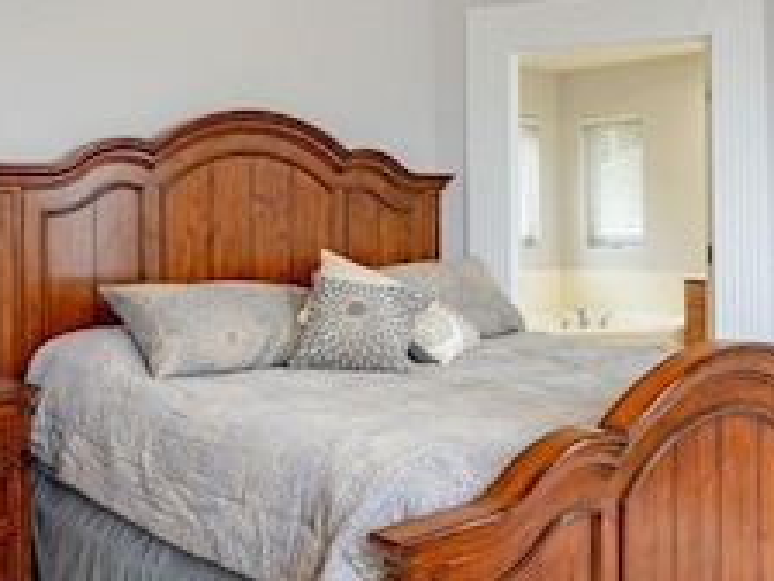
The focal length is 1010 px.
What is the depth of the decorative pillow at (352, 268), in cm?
376.8
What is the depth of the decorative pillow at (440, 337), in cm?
351.7
